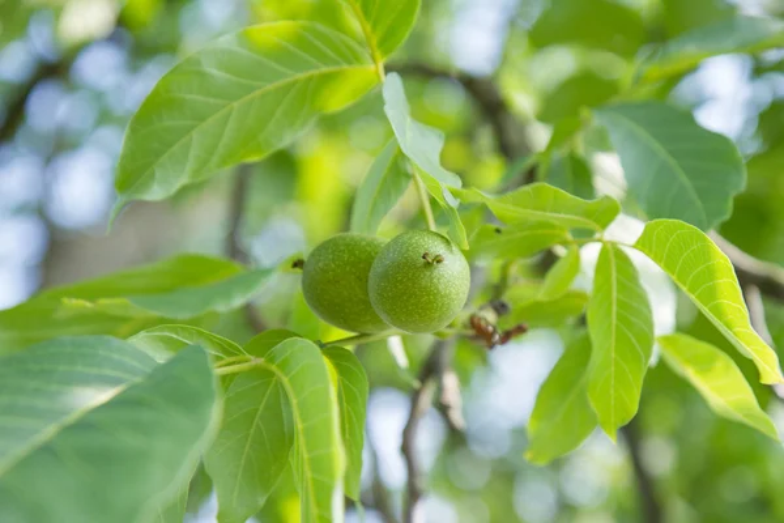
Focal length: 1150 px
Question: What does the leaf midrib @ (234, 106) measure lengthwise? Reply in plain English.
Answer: 122 mm or so.

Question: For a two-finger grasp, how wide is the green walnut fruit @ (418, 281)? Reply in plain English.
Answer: My estimate is 39 mm.

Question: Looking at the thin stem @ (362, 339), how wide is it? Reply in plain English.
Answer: Maybe 3 mm.

